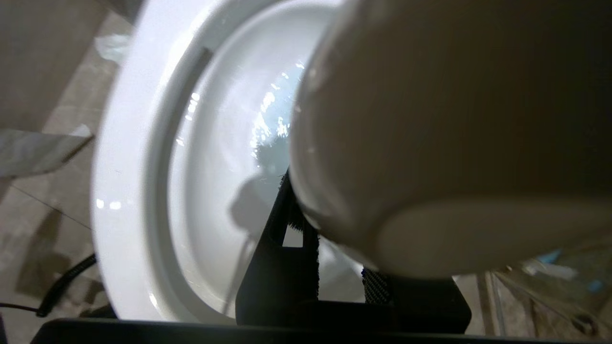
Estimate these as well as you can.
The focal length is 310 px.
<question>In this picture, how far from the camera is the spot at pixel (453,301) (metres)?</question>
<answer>0.076</answer>
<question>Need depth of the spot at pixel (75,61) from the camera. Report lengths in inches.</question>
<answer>25.5</answer>
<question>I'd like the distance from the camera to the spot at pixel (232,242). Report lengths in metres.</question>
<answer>0.381</answer>
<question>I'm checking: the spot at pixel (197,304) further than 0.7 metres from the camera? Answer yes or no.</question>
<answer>No</answer>
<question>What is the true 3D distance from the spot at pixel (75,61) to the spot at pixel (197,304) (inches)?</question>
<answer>24.4</answer>
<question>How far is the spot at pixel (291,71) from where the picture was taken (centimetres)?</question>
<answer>40.0</answer>
